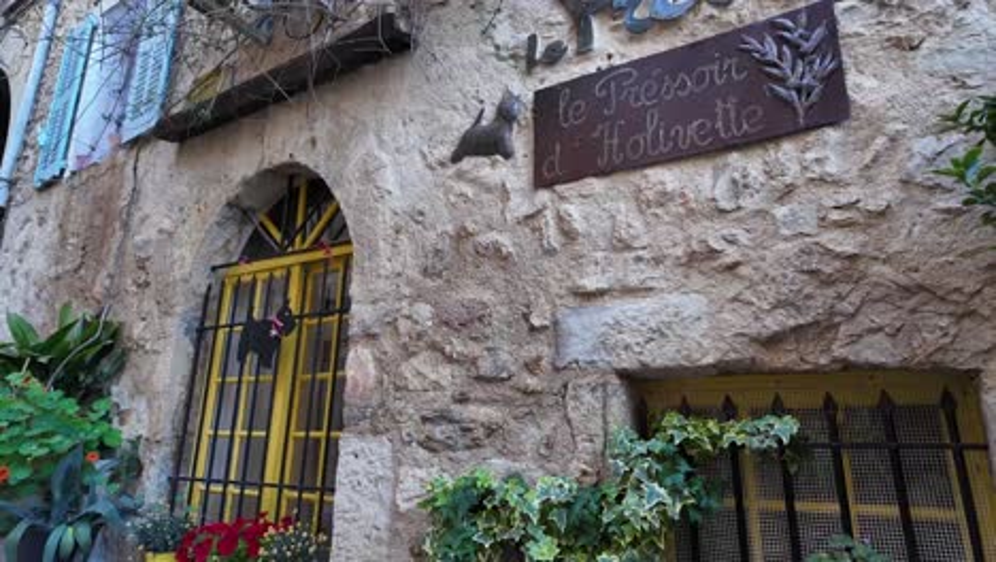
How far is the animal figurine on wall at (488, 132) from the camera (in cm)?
212.3
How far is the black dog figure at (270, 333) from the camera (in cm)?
266.6
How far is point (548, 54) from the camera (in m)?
2.104
